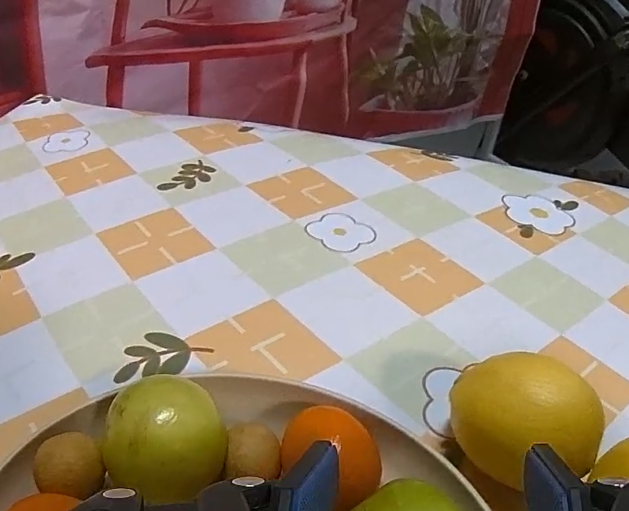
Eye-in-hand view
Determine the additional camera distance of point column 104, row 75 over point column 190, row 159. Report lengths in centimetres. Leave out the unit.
32.2
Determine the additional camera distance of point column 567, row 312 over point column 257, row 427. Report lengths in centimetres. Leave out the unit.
11.1
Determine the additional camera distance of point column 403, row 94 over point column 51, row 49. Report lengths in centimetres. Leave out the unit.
45.3
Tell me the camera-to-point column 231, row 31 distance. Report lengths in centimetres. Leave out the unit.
83.2
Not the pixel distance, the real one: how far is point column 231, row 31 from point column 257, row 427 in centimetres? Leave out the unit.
74.3
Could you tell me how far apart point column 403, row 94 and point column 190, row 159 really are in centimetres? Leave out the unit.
78.1
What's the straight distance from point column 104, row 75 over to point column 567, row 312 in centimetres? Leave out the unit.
67.9
